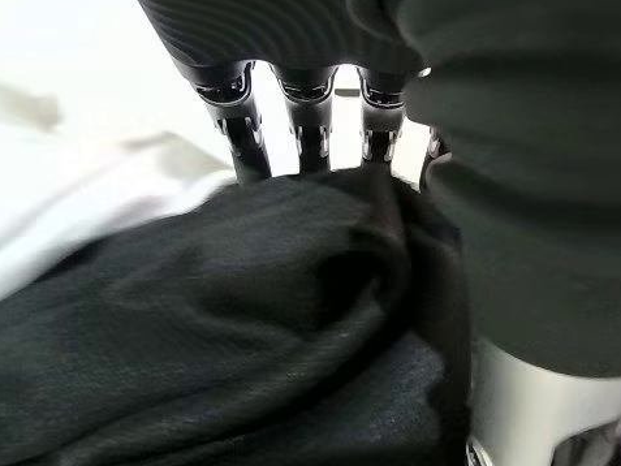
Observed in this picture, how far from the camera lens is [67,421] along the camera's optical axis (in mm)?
87

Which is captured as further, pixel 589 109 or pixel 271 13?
pixel 271 13

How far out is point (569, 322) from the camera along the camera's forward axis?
5.2cm

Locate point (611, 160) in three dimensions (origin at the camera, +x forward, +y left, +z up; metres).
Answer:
(0.043, -0.032, 0.008)

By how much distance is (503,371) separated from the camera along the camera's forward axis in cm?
6.1

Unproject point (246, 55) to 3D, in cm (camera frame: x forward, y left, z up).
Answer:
(9.3, 1.3, 3.7)

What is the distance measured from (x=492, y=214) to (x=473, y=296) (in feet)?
0.051

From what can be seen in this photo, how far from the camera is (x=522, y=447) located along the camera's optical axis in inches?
2.47

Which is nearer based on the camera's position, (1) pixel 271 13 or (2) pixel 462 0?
(2) pixel 462 0

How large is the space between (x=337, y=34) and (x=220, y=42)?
25 mm

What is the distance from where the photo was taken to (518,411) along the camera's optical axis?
6.1 cm

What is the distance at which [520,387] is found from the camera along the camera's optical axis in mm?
59

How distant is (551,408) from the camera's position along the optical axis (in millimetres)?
58

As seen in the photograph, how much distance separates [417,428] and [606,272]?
0.055 metres

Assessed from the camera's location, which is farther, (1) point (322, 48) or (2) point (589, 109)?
(1) point (322, 48)

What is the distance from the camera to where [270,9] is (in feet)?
0.247
